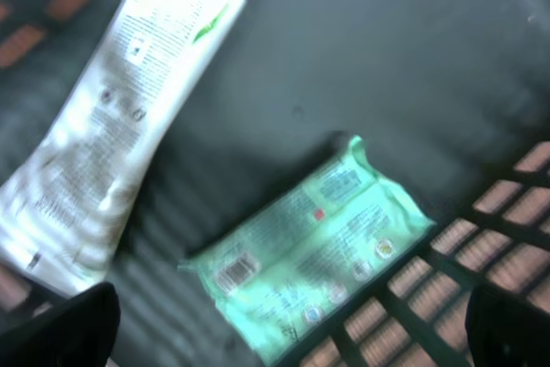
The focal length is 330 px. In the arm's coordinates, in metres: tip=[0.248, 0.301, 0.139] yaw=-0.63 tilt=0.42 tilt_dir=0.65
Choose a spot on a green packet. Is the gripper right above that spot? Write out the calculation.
Green packet: pixel (298, 258)
Where the gripper would land: (263, 230)
Offset right in the picture: about 0.020 m
Offset up in the picture: about -0.015 m
Picture right, in the arm's axes = (cos(yaw), sin(yaw)) = (cos(-0.63), sin(-0.63)) = (0.808, -0.589)
Picture up, in the arm's axes = (-sin(yaw), cos(yaw)) = (0.589, 0.808)
Move = offset right * picture right + offset up * picture up = 0.020 * (0.808, -0.589) + (-0.015) * (0.589, 0.808) = (0.007, -0.024) m
Goal = tip + move = (0.248, 0.301) + (0.007, -0.024) = (0.255, 0.277) m
Distance to move = sqrt(0.007^2 + (-0.024)^2) = 0.025 m
Lined up (within 0.02 m)? 0.025 >= 0.02, so no
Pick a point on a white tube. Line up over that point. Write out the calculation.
White tube: pixel (47, 225)
Where the gripper would land: (263, 230)
Offset right in the picture: about -0.114 m
Offset up in the picture: about 0.006 m
Picture right, in the arm's axes = (cos(yaw), sin(yaw)) = (cos(-0.63), sin(-0.63)) = (0.808, -0.589)
Picture up, in the arm's axes = (-sin(yaw), cos(yaw)) = (0.589, 0.808)
Move = offset right * picture right + offset up * picture up = -0.114 * (0.808, -0.589) + 0.006 * (0.589, 0.808) = (-0.089, 0.072) m
Goal = tip + move = (0.248, 0.301) + (-0.089, 0.072) = (0.159, 0.373) m
Distance to move = sqrt((-0.089)^2 + 0.072^2) = 0.114 m
Lined up already (within 0.02 m)? 0.114 >= 0.02, so no
